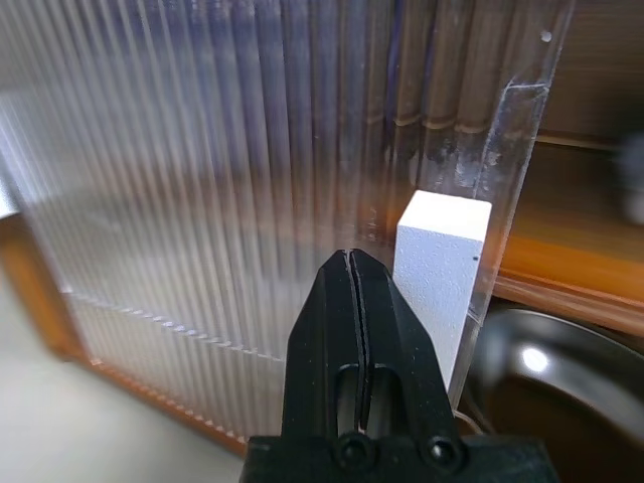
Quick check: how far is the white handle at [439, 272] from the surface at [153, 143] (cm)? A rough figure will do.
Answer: They're about 19 cm apart.
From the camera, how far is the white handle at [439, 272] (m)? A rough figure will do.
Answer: 0.10 m from the camera.
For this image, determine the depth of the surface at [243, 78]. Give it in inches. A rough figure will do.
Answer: 7 in, roughly.
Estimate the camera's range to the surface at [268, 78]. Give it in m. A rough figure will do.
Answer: 0.18 m.
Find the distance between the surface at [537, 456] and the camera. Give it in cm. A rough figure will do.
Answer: Close to 6 cm.
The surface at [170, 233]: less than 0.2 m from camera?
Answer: no
